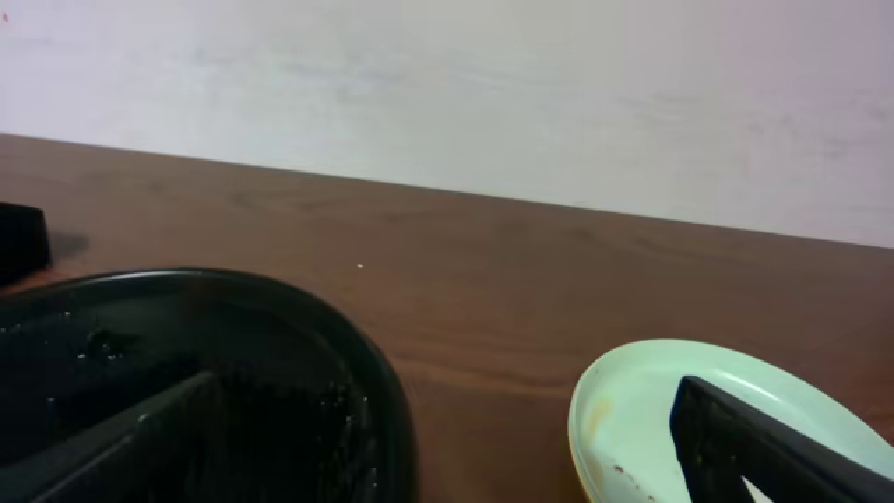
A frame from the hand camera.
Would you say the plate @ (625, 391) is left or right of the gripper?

right

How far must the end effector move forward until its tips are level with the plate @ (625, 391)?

173 millimetres

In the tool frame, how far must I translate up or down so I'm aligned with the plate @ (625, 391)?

149 millimetres down

